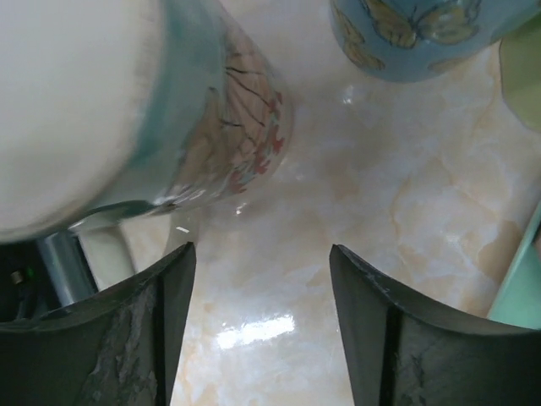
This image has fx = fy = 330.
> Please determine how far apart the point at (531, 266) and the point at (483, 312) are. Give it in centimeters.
That's roughly 3.5 centimeters.
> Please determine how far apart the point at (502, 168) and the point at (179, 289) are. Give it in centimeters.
That's roughly 17.0 centimeters.
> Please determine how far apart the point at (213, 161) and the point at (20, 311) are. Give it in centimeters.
That's roughly 20.1 centimeters.
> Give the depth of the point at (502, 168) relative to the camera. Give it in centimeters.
About 17.1 centimeters.
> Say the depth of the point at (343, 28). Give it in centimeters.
Maybe 14.8 centimeters.
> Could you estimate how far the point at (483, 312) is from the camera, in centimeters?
Its depth is about 18.3 centimeters.
